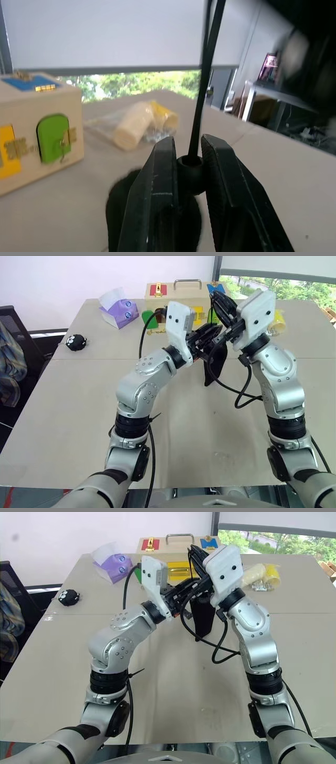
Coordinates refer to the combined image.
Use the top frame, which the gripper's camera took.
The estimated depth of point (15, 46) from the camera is 0.51 m.
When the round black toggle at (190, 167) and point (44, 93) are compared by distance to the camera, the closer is the round black toggle at (190, 167).
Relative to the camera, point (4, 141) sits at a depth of 0.23 m.
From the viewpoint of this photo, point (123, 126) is 0.35 m away.
